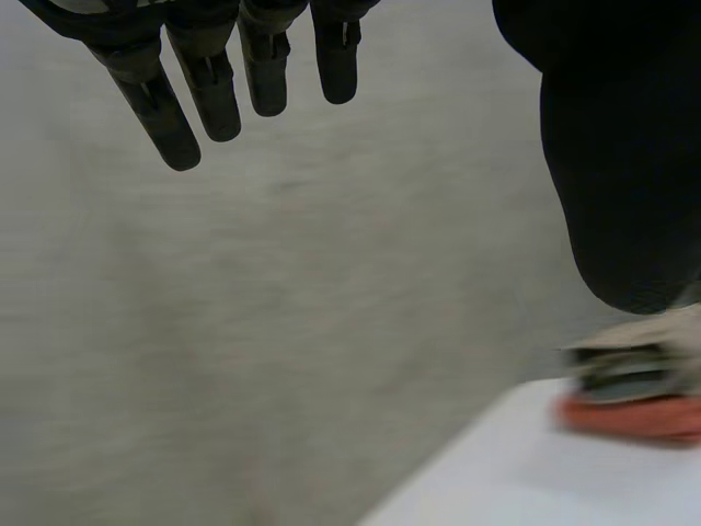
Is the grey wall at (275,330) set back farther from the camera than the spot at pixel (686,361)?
Yes.

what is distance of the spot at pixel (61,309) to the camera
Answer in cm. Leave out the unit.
55.8

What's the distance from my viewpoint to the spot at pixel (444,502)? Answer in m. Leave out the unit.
0.630

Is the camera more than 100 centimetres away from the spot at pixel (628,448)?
No.

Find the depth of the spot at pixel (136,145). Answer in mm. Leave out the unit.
660

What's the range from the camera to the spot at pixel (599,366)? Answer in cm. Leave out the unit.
59.6

